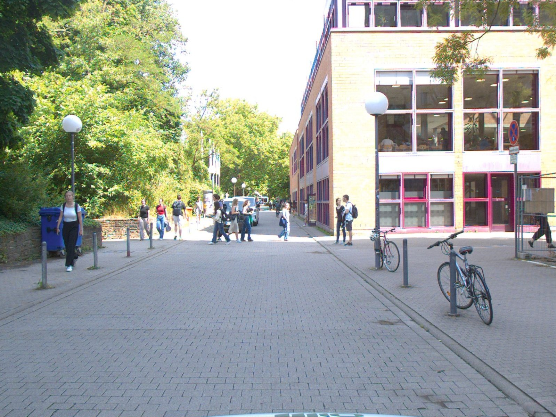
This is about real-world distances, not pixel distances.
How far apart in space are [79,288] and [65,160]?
49.9 ft

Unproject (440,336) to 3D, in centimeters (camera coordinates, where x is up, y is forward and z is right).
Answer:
(-144, 660, 192)

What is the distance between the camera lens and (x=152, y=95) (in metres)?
39.2

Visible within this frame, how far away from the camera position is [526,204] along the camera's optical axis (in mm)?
14158

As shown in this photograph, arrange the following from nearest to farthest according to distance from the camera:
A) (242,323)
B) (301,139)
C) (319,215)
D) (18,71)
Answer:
(242,323) < (18,71) < (319,215) < (301,139)

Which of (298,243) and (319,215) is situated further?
(319,215)

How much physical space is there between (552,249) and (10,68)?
44.4 feet

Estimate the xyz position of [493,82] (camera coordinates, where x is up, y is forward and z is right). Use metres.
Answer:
(6.36, 29.49, 11.42)

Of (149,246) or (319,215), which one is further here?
(319,215)

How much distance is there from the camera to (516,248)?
54.6 ft

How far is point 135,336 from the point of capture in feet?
22.0

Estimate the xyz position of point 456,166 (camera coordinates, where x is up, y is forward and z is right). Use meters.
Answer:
(1.87, 26.28, 8.41)

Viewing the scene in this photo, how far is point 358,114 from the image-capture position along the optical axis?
26.1 meters

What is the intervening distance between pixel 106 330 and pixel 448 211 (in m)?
22.1

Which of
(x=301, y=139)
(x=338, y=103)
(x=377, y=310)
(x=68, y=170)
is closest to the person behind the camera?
(x=377, y=310)

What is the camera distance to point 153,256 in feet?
55.3

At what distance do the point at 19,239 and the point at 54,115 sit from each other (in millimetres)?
11274

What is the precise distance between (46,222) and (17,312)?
821 cm

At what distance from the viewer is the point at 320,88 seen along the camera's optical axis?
3207 centimetres

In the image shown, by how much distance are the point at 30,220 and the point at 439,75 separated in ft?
39.6

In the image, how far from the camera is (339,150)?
2617 centimetres

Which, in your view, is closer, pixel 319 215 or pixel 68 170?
pixel 68 170

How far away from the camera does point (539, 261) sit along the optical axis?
12782 millimetres
